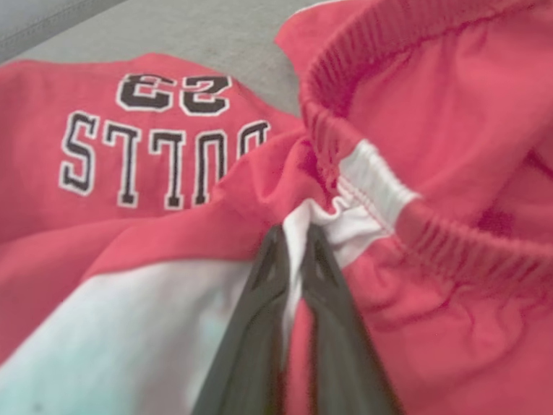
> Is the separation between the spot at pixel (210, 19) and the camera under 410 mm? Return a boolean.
true
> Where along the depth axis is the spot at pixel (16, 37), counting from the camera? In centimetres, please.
Approximately 40.0 cm.
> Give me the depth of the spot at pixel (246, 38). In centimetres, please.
18.9 cm or so.
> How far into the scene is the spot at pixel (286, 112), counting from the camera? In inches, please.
I'd say 5.6 in.
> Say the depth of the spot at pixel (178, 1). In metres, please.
Looks like 0.245 m.
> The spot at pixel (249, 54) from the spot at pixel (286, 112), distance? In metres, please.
The distance is about 0.055 m.
